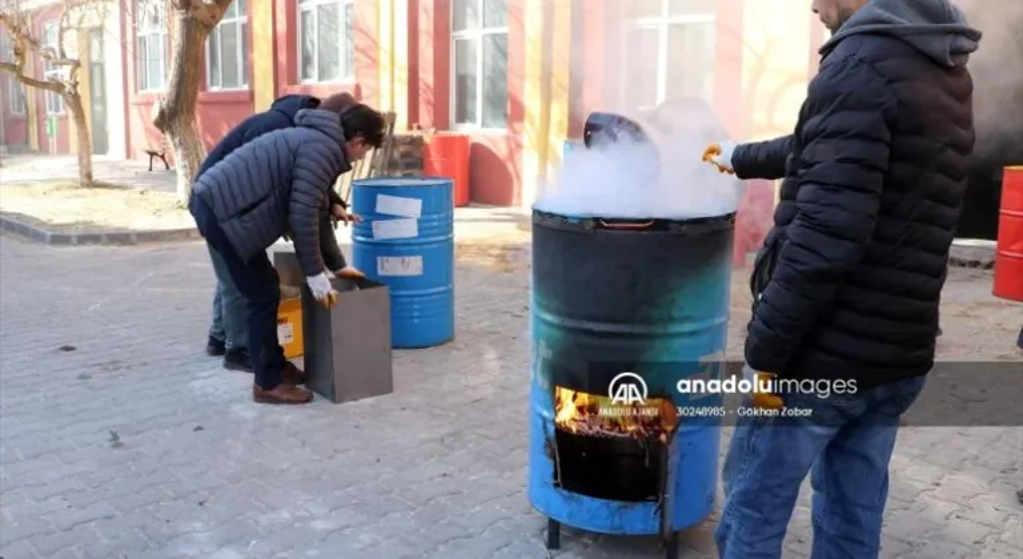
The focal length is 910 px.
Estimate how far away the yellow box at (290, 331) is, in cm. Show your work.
Edge pixels: (288, 297), (292, 358)
True size ≈ 36.7 cm
Size in pixels = √((292 - 288)² + (358 - 297)²) = 61 px
Depth = focal length · true size / size in pixels = 910 · 36.7 / 61 = 547.5 cm
